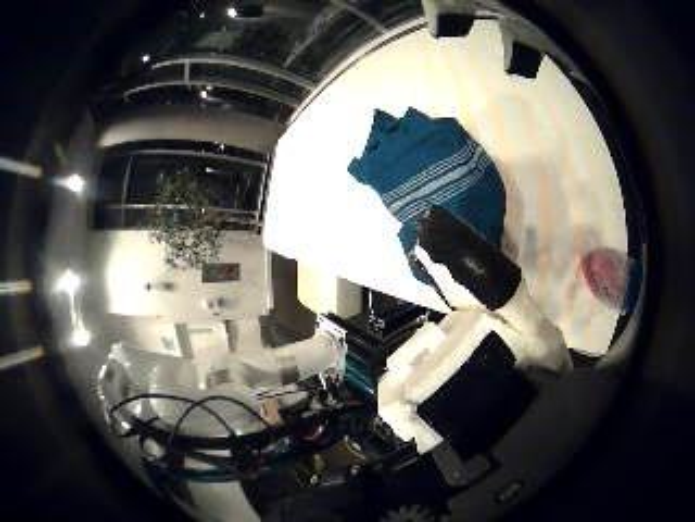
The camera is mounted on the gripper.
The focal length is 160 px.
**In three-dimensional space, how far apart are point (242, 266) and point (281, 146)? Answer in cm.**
244.0 cm

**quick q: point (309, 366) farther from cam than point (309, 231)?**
No

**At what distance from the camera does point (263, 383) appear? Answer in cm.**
26.9 cm

